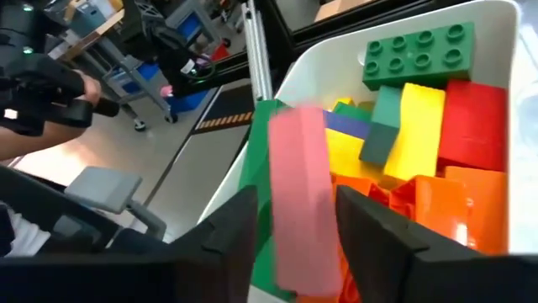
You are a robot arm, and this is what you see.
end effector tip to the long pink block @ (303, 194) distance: 0.4 cm
